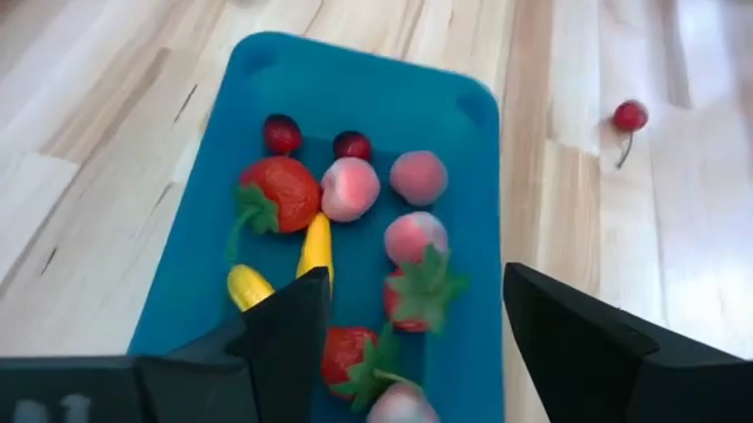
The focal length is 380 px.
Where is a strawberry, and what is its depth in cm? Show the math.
Pixel: (421, 287)
Edges: (400, 328), (443, 253)
Size in pixels = √((443 - 400)² + (328 - 253)²) = 86 px
Real size ≈ 3.9 cm
Depth = focal length × real size / size in pixels = 380 × 3.9 / 86 = 17.2 cm
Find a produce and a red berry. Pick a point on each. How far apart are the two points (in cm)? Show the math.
Produce: at (348, 181), depth ≈ 19.5 cm
Red berry: at (284, 136), depth ≈ 20.8 cm
Gap across the image ≈ 4.5 cm
Depth gap = 20.8 - 19.5 = 1.3 cm
Total distance = √(gap across the image² + depth gap²) = √(4.5² + 1.3²) = 4.7 cm
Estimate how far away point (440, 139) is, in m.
0.217
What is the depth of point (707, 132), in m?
0.312
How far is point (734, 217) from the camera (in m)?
0.281
